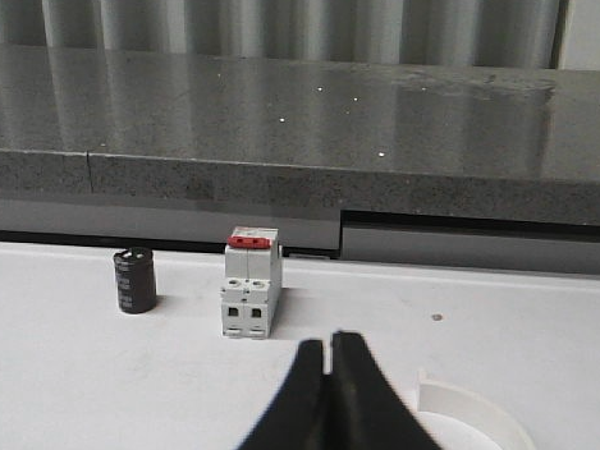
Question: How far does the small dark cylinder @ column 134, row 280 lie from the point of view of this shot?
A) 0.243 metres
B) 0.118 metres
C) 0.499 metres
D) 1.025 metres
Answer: C)

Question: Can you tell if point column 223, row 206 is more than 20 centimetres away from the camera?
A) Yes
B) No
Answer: A)

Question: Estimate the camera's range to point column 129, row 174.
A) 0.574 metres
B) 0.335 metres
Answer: A)

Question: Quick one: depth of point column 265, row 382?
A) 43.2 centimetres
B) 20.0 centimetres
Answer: A)

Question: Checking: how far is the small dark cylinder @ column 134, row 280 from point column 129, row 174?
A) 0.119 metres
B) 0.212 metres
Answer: A)

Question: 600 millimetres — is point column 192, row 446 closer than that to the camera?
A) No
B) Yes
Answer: B)

